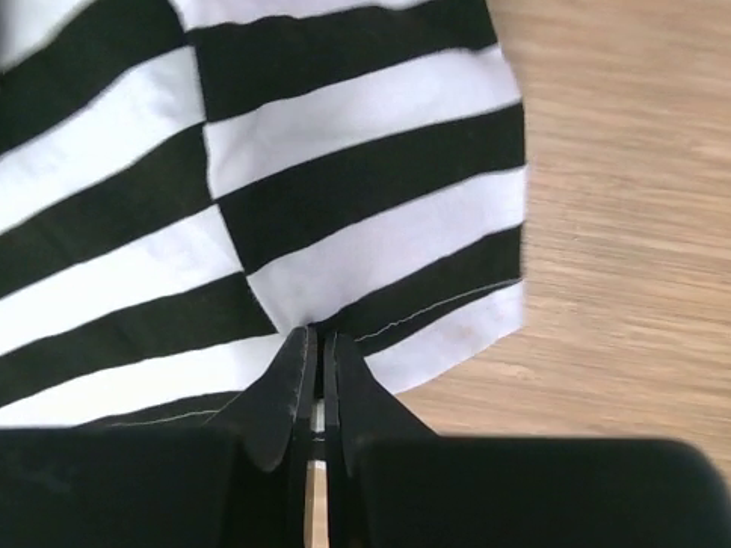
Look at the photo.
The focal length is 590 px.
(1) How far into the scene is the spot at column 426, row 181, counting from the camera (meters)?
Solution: Maybe 0.167 m.
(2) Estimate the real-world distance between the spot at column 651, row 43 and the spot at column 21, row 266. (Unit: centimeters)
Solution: Estimated: 21.5 cm.
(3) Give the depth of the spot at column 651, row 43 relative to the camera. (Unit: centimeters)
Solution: Its depth is about 18.7 cm.
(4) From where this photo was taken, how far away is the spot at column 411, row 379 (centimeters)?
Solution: The spot at column 411, row 379 sits about 18.1 cm away.
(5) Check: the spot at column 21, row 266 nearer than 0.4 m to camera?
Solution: yep
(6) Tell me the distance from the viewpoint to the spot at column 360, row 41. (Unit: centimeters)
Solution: 16.3 cm from the camera.
